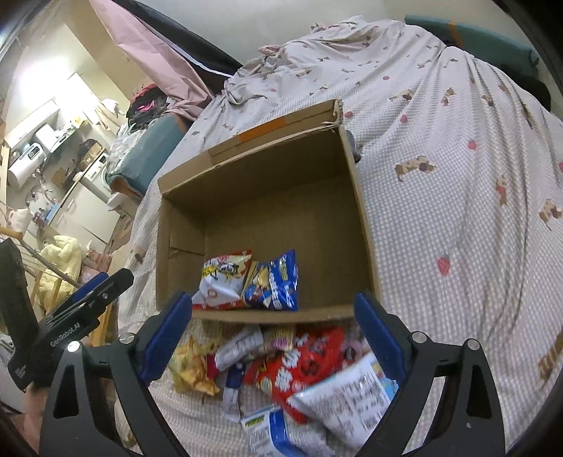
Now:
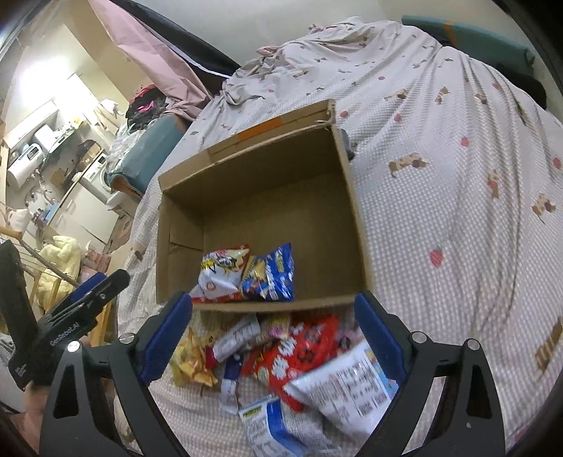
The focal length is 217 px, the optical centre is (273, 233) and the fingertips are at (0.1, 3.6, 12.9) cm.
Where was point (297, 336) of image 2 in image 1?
[302, 347]
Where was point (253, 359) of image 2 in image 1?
[255, 368]
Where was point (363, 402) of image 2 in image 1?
[368, 416]
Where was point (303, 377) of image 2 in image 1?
[307, 390]
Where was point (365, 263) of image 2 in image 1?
[372, 271]
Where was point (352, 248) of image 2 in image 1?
[359, 256]
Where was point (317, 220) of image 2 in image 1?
[322, 226]
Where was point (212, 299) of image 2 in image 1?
[213, 306]
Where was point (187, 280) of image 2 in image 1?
[188, 285]
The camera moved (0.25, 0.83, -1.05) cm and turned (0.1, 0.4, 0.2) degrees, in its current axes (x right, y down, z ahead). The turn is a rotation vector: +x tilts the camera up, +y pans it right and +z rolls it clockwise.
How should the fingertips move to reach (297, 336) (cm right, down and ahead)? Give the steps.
In image 1: (302, 347)
Lens distortion: too large to triangulate
Estimated depth ≈ 19.1 cm
Right of the camera ≈ 2.4 cm
Down from the camera ≈ 9.9 cm
From the fingertips = (right, down, depth) - fingertips = (2.4, 9.9, 19.1) - (0.1, 3.6, 12.9) = (2.3, 6.3, 6.2) cm
Between the fingers? no
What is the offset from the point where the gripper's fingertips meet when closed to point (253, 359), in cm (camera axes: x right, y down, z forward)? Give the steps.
In image 1: (255, 368)
Lens distortion: too large to triangulate
Estimated depth ≈ 22.8 cm
Right of the camera ≈ -2.4 cm
Down from the camera ≈ 15.0 cm
From the fingertips = (right, down, depth) - fingertips = (-2.4, 15.0, 22.8) - (0.1, 3.6, 12.9) = (-2.5, 11.4, 9.9) cm
Between the fingers? no
